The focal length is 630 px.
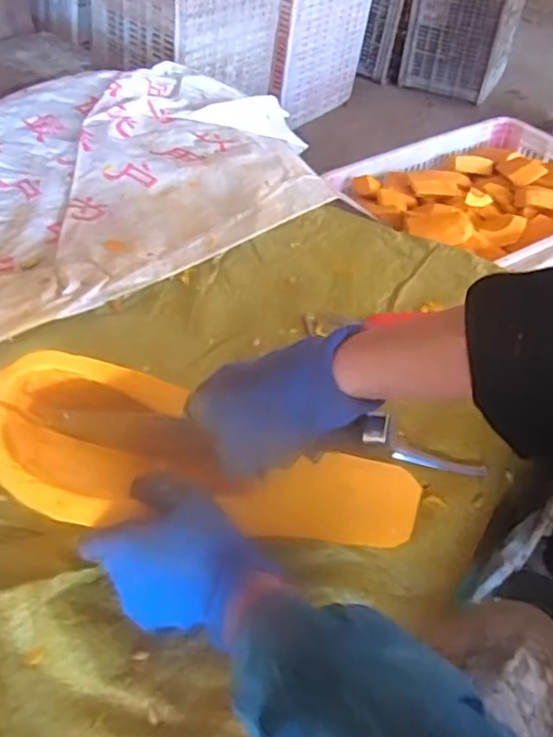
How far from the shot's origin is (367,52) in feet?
6.565

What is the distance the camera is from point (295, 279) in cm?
78.3

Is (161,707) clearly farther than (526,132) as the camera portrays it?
No

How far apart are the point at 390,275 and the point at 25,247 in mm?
462

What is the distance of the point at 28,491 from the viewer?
514 mm

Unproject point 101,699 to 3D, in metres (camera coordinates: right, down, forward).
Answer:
(-0.117, 0.215, 0.482)

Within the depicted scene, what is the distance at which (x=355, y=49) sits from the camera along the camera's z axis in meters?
1.833

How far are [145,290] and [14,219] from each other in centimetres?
24.7

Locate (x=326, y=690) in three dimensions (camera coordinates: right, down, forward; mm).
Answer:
(27, 161, 366)

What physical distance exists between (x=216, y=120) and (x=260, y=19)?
2.032ft

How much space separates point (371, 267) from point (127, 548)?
0.448 metres

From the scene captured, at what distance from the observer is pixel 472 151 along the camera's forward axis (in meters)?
1.293

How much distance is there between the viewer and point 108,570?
52.3 centimetres

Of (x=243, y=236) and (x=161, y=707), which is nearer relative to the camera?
(x=161, y=707)

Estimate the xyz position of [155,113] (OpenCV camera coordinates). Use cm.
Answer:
(-20.7, -43.8, 101.9)

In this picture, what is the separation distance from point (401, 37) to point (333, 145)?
45.5 cm

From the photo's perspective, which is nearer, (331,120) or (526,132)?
(526,132)

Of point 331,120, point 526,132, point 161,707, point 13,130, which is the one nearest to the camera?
point 161,707

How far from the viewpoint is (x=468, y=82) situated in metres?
1.987

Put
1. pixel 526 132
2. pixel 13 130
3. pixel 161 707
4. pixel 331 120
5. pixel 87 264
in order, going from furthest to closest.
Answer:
pixel 331 120 > pixel 526 132 > pixel 13 130 > pixel 87 264 > pixel 161 707

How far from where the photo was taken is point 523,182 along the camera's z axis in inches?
46.73

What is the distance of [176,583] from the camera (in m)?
0.529

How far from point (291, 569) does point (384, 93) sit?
6.239 ft
